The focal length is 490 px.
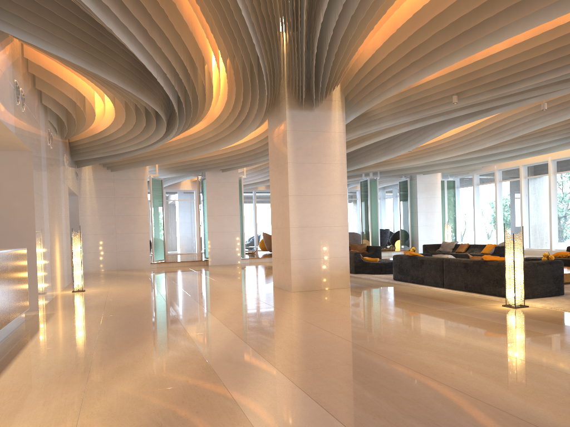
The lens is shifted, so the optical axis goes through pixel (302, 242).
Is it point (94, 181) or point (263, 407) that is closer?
point (263, 407)

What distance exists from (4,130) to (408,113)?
7.41 metres

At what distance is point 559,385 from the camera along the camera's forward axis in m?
3.54

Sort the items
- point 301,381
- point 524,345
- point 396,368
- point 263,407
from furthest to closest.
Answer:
point 524,345 > point 396,368 > point 301,381 > point 263,407

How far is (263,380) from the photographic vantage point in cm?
388

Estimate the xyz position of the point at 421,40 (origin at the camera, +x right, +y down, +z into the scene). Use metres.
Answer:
(1.66, -2.81, 6.89)

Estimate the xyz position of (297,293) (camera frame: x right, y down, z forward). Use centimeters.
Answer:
(-9, 98, 927)

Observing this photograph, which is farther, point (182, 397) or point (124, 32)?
point (124, 32)

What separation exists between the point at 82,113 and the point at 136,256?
697cm

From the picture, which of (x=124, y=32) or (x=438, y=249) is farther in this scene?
(x=438, y=249)

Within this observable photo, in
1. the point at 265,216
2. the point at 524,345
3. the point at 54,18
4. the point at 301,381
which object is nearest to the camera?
the point at 301,381

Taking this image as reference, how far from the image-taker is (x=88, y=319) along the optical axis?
23.0ft

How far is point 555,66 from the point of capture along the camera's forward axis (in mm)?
7670

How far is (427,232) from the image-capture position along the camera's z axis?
71.7 feet

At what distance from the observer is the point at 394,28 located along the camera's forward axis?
22.6 feet

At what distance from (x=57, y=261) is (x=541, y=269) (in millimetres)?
9405

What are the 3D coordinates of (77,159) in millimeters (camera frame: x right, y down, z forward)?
(-6702, -2449, 14704)

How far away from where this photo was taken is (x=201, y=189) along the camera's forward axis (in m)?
19.5

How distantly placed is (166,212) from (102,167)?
7.79 m

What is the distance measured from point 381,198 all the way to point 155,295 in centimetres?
2162

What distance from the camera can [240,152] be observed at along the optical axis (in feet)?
52.1

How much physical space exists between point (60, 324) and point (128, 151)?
28.2ft

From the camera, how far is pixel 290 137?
9.51m
